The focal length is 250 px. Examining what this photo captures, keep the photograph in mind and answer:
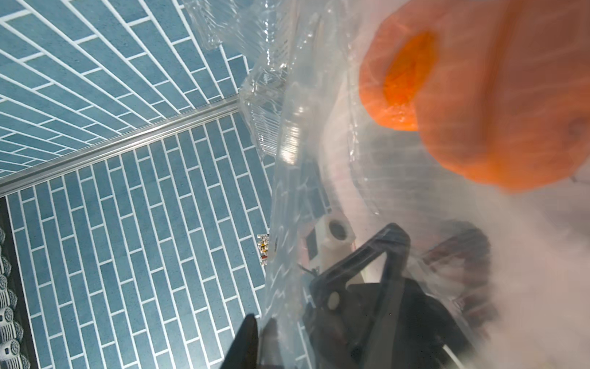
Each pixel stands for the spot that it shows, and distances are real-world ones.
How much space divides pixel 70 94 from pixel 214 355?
0.629 meters

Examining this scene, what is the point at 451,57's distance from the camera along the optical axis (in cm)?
10.1

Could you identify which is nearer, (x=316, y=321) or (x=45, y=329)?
(x=316, y=321)

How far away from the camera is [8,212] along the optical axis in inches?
24.28

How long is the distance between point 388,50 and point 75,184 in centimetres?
83.0

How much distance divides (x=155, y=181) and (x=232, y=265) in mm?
301

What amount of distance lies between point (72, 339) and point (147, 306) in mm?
202

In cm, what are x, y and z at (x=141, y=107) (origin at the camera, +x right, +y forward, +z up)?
(-35.8, 54.5, 16.8)

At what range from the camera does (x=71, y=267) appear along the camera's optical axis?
615 millimetres

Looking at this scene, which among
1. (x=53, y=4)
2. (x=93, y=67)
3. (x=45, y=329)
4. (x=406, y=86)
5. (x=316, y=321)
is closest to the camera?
(x=316, y=321)

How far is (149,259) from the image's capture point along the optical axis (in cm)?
63.0

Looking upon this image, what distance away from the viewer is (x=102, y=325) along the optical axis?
607mm

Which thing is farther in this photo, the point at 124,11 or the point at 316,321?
the point at 124,11

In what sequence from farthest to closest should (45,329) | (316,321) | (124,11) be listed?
(45,329) > (124,11) > (316,321)

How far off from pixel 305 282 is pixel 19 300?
93.0cm

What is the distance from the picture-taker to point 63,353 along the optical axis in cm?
59.5

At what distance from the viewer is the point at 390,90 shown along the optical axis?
123mm

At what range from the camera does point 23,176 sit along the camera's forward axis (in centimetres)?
60.6

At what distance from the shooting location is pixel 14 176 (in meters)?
0.599

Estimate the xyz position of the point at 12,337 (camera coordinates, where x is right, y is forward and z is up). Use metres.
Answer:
(-0.728, 0.591, -0.366)

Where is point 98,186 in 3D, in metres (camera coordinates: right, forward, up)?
(-0.540, 0.638, -0.005)

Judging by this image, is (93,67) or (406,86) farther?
(93,67)

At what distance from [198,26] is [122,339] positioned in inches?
27.84
